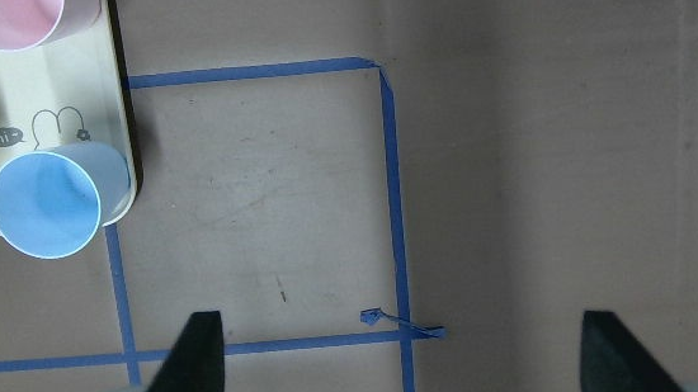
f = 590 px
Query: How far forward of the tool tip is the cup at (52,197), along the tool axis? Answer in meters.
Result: 0.296
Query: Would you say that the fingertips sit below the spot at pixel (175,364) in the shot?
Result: No.
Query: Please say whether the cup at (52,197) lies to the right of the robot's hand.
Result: No.
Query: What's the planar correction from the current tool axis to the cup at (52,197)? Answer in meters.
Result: left: 0.258 and down: 0.044
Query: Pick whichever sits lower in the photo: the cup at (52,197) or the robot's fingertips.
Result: The robot's fingertips.
